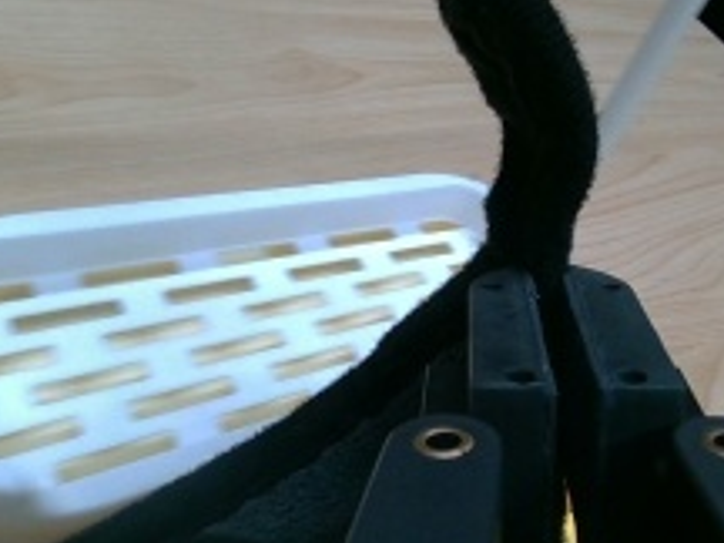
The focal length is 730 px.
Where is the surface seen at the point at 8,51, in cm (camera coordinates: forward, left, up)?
(24.3, 10.7, 6.7)

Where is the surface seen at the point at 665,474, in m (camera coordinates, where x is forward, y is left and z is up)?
(0.068, -0.030, -0.020)

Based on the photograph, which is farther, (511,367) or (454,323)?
(454,323)

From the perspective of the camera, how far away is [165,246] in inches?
7.31

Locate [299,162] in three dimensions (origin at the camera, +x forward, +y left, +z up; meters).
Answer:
(0.247, 0.019, 0.036)

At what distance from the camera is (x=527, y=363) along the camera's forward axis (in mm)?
77

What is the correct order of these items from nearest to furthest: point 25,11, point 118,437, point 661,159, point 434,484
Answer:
point 434,484 < point 118,437 < point 25,11 < point 661,159

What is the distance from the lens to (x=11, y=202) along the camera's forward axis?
0.204 m

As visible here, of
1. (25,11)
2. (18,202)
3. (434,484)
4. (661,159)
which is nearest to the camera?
(434,484)

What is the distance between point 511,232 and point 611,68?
0.314 meters

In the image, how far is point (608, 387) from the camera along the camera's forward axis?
72 millimetres

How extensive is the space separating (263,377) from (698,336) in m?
0.159

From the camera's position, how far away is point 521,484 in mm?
75

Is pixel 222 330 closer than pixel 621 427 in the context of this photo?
No

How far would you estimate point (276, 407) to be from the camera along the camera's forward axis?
16.8 cm

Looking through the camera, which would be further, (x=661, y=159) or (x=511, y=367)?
(x=661, y=159)

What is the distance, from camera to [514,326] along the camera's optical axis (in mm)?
85

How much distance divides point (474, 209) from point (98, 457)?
5.01 inches

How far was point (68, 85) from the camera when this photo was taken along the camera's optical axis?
9.49 inches

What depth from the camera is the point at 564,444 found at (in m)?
0.083

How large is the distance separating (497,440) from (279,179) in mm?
183
